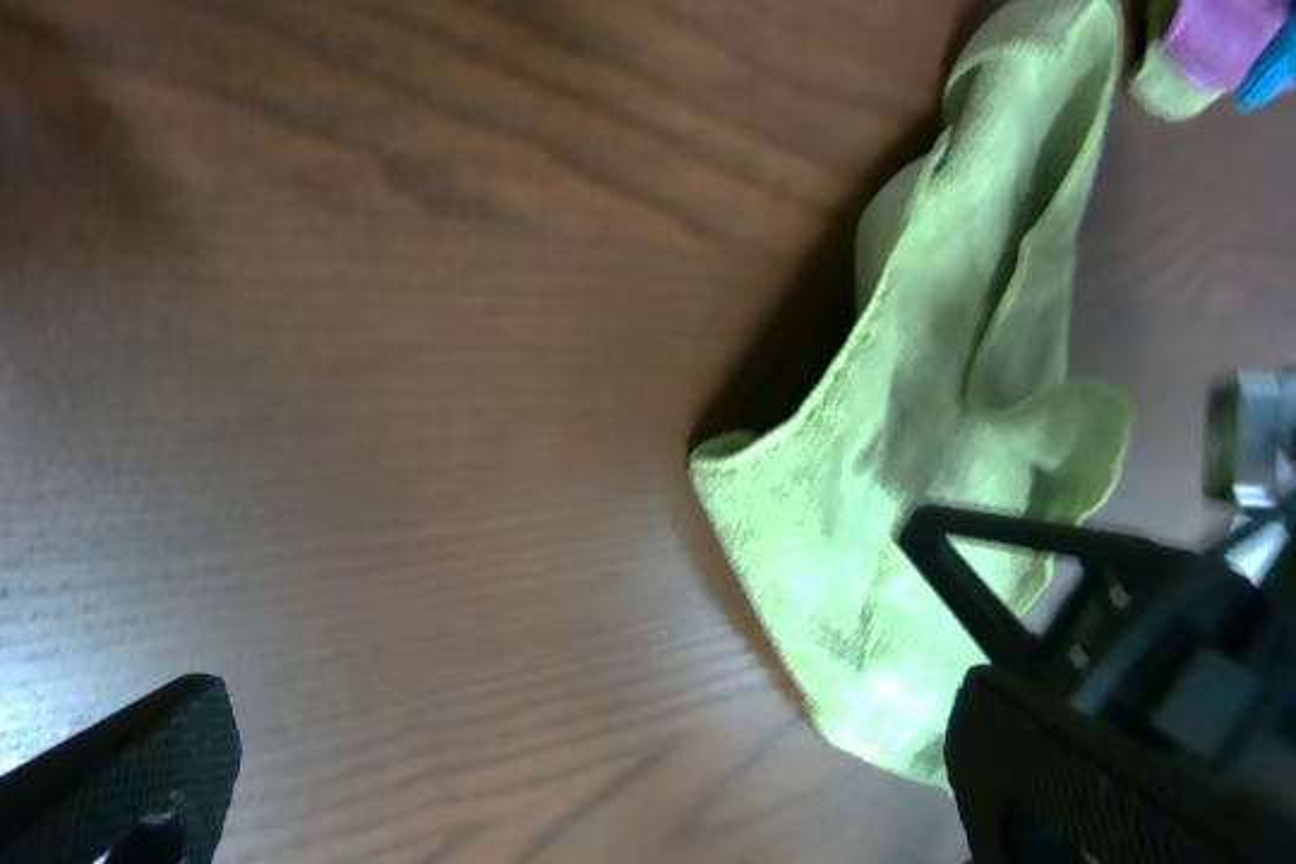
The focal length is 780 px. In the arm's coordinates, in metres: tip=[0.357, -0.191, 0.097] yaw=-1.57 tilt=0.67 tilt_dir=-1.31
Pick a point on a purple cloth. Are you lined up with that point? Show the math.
Purple cloth: pixel (1230, 51)
Spot straight below the gripper: (283, 468)
Error right in the picture: about 0.422 m
Error up in the picture: about 0.128 m
Picture right, in the arm's axes = (cos(yaw), sin(yaw)) = (cos(-1.57), sin(-1.57)) = (0.001, -1.000)
Picture up, in the arm's axes = (-sin(yaw), cos(yaw)) = (1.000, 0.001)
Move = error right * picture right + error up * picture up = 0.422 * (0.001, -1.000) + 0.128 * (1.000, 0.001) = (0.128, -0.422) m
Target = tip + move = (0.357, -0.191) + (0.128, -0.422) = (0.485, -0.613) m
Length of the move = sqrt(0.128^2 + (-0.422)^2) = 0.441 m
Lined up (within 0.02 m)? 0.441 >= 0.02, so no
